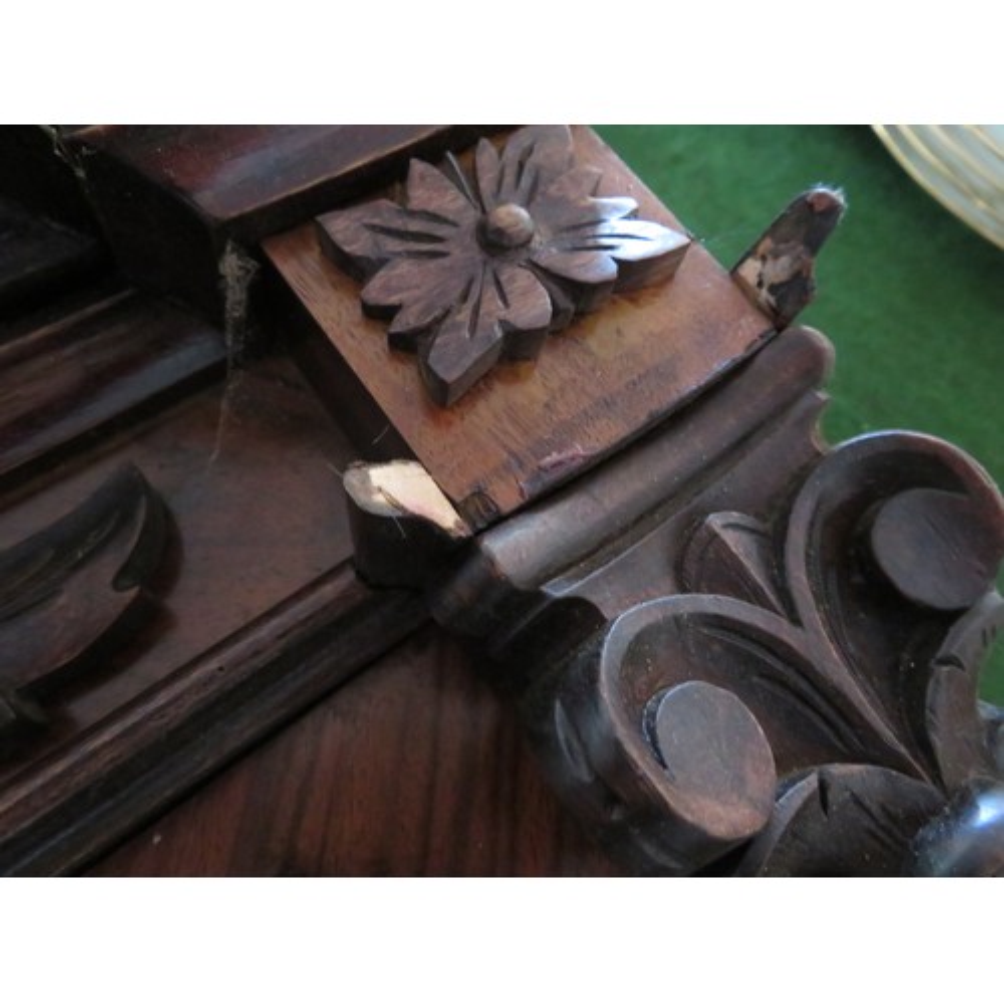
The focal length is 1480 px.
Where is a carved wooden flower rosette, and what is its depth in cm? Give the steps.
Pixel: (494, 256)
Edges: (366, 284), (683, 235)
Apparent size = √((683 - 366)² + (284 - 235)²) = 321 px
Real size ≈ 5.9 cm
Distance = focal length · real size / apparent size = 1480 · 5.9 / 321 = 27.2 cm
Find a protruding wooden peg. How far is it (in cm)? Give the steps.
Pixel: (790, 256)
Edges: (762, 310), (826, 189)
Apparent size = √((826 - 762)² + (310 - 189)²) = 137 px
Real size ≈ 2.6 cm
Distance = focal length · real size / apparent size = 1480 · 2.6 / 137 = 28.1 cm
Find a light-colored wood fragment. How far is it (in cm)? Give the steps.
Pixel: (402, 494)
Edges: (346, 470), (468, 529)
Apparent size = √((468 - 346)² + (529 - 470)²) = 136 px
Real size ≈ 2.3 cm
Distance = focal length · real size / apparent size = 1480 · 2.3 / 136 = 25.0 cm
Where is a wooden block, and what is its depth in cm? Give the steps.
Pixel: (565, 374)
Edges: (364, 386), (770, 334)
Apparent size = √((770 - 364)² + (386 - 334)²) = 409 px
Real size ≈ 7.4 cm
Distance = focal length · real size / apparent size = 1480 · 7.4 / 409 = 26.8 cm
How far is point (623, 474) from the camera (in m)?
0.267
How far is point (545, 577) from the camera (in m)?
0.258
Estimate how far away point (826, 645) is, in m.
0.262
